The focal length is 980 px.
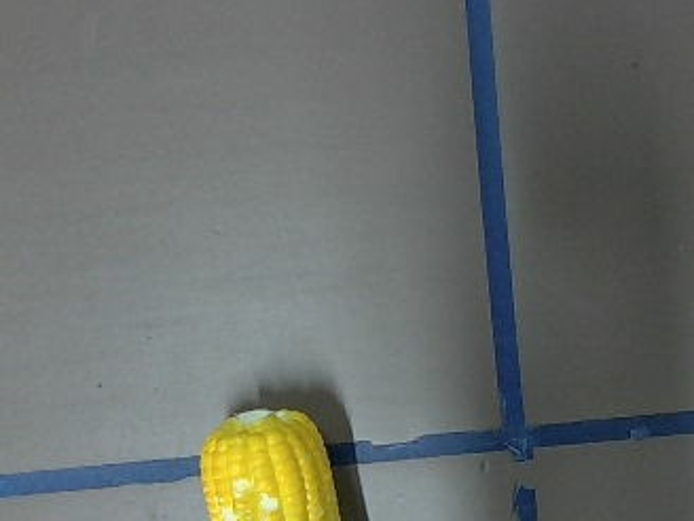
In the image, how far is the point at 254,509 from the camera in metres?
0.38

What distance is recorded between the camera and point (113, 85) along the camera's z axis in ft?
1.36

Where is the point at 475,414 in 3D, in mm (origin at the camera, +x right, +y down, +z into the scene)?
(54, 65, 412)

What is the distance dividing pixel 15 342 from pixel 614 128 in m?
0.26

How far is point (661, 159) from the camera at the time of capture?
0.39 meters

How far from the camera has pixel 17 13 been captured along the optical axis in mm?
415

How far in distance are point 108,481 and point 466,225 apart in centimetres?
18.7

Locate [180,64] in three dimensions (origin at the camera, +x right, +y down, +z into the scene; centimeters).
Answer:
(-6.5, -7.8, 41.0)

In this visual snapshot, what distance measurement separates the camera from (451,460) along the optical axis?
415 mm

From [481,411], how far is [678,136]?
0.463 feet

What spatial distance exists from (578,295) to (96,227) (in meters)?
0.20

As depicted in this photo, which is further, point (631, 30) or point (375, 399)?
point (375, 399)

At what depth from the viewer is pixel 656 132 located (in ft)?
1.29

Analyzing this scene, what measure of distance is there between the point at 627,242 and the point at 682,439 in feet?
0.29

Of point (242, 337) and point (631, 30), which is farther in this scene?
point (242, 337)

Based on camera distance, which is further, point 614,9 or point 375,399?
point 375,399

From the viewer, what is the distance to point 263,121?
16.10 inches

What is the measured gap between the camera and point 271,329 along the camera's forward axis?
41.8 cm

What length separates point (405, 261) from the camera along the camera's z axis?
1.340 feet

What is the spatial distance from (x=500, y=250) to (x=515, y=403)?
0.07 metres

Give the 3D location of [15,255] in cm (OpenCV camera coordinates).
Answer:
(-13.4, -0.2, 42.5)
